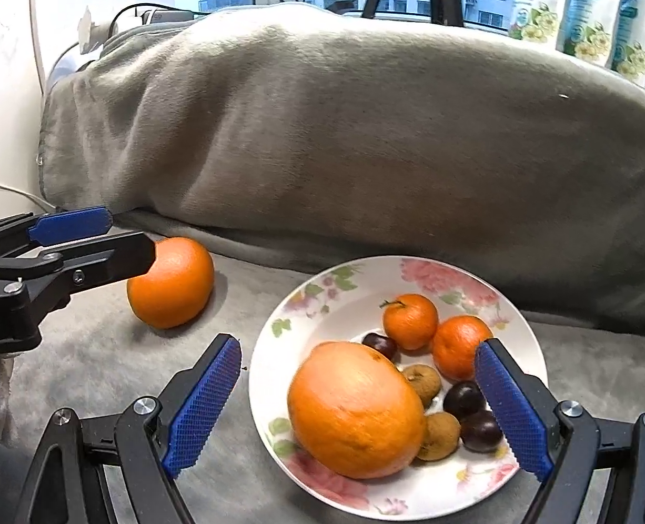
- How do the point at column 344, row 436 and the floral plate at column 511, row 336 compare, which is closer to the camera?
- The point at column 344, row 436
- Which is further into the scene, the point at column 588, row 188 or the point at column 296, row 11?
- The point at column 296, row 11
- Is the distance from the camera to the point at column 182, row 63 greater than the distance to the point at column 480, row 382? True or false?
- True
